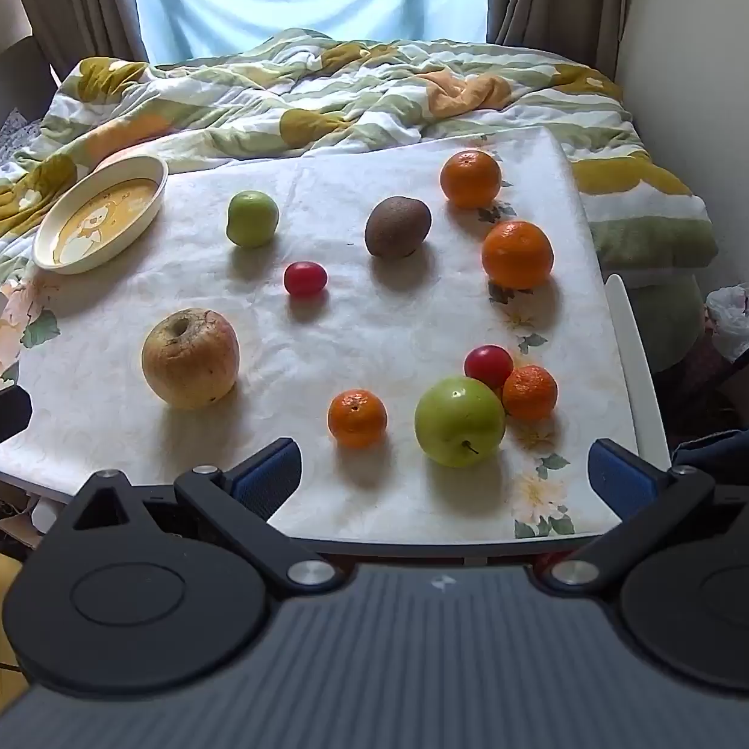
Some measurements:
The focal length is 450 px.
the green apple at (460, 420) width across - 53 millimeters
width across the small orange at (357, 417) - 37 millimeters
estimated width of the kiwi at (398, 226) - 51 millimeters
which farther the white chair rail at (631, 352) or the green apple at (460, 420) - the white chair rail
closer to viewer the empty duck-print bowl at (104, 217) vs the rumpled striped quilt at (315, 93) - the empty duck-print bowl
